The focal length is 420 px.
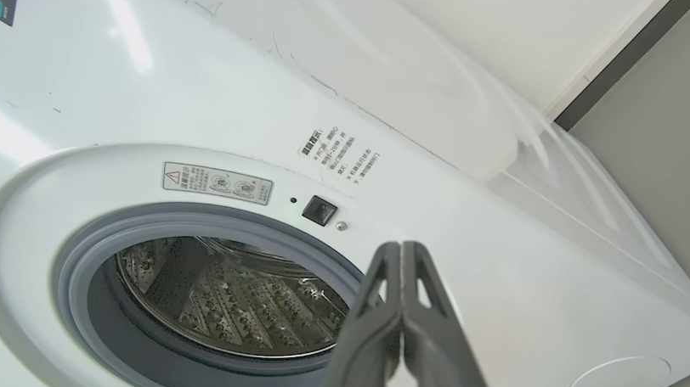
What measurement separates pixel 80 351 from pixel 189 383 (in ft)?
0.428

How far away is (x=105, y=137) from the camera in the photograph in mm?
308

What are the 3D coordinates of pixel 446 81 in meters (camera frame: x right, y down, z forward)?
(0.117, -0.129, 0.485)

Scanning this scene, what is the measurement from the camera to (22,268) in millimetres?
417

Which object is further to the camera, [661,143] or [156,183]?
[661,143]

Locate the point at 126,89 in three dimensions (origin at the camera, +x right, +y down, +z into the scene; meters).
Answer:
(-0.136, -0.065, 0.286)

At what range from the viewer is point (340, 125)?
0.928 feet

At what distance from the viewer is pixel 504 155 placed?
1.295 feet

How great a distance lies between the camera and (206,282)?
808mm

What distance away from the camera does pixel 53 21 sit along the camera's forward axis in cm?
26.7

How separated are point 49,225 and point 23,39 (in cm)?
17.1

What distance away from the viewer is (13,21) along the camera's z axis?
0.271 metres

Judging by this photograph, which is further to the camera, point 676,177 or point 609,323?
point 676,177

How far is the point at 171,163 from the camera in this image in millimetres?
336

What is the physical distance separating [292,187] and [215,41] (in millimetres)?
119

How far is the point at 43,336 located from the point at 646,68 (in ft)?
3.388

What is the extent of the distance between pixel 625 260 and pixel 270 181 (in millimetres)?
340

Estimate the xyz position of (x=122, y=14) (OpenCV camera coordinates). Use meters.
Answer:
(-0.125, -0.101, 0.261)

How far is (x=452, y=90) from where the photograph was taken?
0.467 metres

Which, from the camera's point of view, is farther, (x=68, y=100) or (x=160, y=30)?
(x=68, y=100)

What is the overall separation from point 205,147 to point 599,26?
0.801 m

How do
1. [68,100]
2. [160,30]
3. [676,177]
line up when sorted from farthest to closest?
1. [676,177]
2. [68,100]
3. [160,30]

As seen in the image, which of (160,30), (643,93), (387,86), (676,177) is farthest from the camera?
(643,93)
